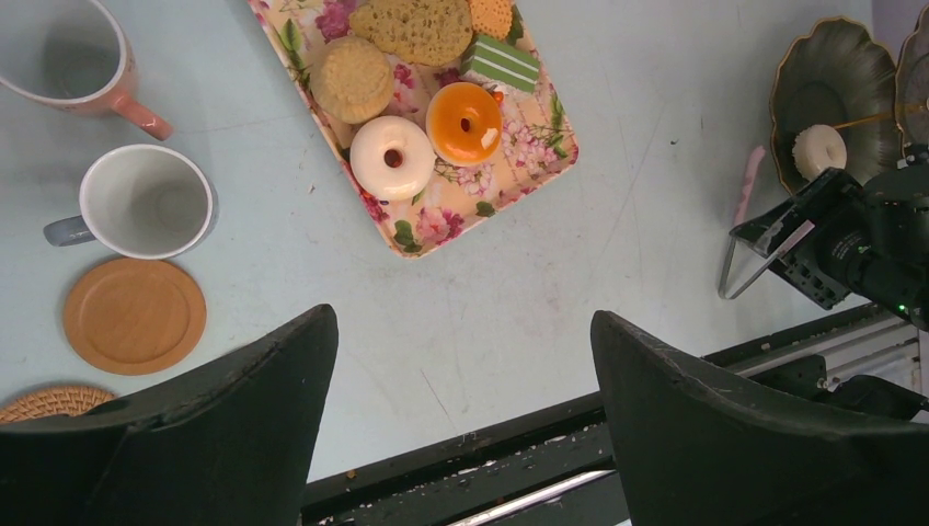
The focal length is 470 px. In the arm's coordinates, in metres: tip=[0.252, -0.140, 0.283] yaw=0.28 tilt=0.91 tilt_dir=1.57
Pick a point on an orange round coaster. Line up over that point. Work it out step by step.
Orange round coaster: pixel (137, 304)
Where the gripper would land: (357, 278)
Offset right in the image ≈ -0.163 m
Offset up in the image ≈ -0.016 m
Image right, in the arm's axes = (cos(yaw), sin(yaw)) = (cos(0.28), sin(0.28)) = (0.961, 0.276)
Image up, in the arm's axes = (-sin(yaw), cos(yaw)) = (-0.276, 0.961)
Move = offset right * image right + offset up * image up = -0.163 * (0.961, 0.276) + (-0.016) * (-0.276, 0.961) = (-0.152, -0.060) m
New position = tip + move = (0.252, -0.140) + (-0.152, -0.060) = (0.100, -0.200) m
Distance to move = sqrt((-0.152)^2 + (-0.060)^2) = 0.163 m
Lined up before the move (within 0.02 m)? 0.163 >= 0.02, so no
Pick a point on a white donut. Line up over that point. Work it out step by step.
White donut: pixel (391, 183)
Where the gripper would land: (357, 278)
Offset right in the image ≈ 0.024 m
Offset up in the image ≈ 0.079 m
Image right, in the arm's axes = (cos(yaw), sin(yaw)) = (cos(0.28), sin(0.28)) = (0.961, 0.276)
Image up, in the arm's axes = (-sin(yaw), cos(yaw)) = (-0.276, 0.961)
Move = offset right * image right + offset up * image up = 0.024 * (0.961, 0.276) + 0.079 * (-0.276, 0.961) = (0.001, 0.083) m
New position = tip + move = (0.252, -0.140) + (0.001, 0.083) = (0.253, -0.057) m
Distance to move = sqrt(0.001^2 + 0.083^2) = 0.083 m
Lined up before the move (within 0.02 m)? 0.083 >= 0.02, so no
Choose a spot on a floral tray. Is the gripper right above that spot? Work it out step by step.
Floral tray: pixel (466, 194)
Where the gripper would land: (357, 278)
Offset right in the image ≈ 0.098 m
Offset up in the image ≈ 0.077 m
Image right, in the arm's axes = (cos(yaw), sin(yaw)) = (cos(0.28), sin(0.28)) = (0.961, 0.276)
Image up, in the arm's axes = (-sin(yaw), cos(yaw)) = (-0.276, 0.961)
Move = offset right * image right + offset up * image up = 0.098 * (0.961, 0.276) + 0.077 * (-0.276, 0.961) = (0.073, 0.101) m
New position = tip + move = (0.252, -0.140) + (0.073, 0.101) = (0.325, -0.039) m
Distance to move = sqrt(0.073^2 + 0.101^2) = 0.125 m
Lined up (within 0.02 m)? 0.125 >= 0.02, so no
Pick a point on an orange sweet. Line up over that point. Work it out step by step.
Orange sweet: pixel (462, 117)
Where the gripper would land: (357, 278)
Offset right in the image ≈ 0.083 m
Offset up in the image ≈ 0.136 m
Image right, in the arm's axes = (cos(yaw), sin(yaw)) = (cos(0.28), sin(0.28)) = (0.961, 0.276)
Image up, in the arm's axes = (-sin(yaw), cos(yaw)) = (-0.276, 0.961)
Move = offset right * image right + offset up * image up = 0.083 * (0.961, 0.276) + 0.136 * (-0.276, 0.961) = (0.042, 0.154) m
New position = tip + move = (0.252, -0.140) + (0.042, 0.154) = (0.294, 0.014) m
Distance to move = sqrt(0.042^2 + 0.154^2) = 0.160 m
Lined up before the move (within 0.02 m)? 0.160 >= 0.02, so no
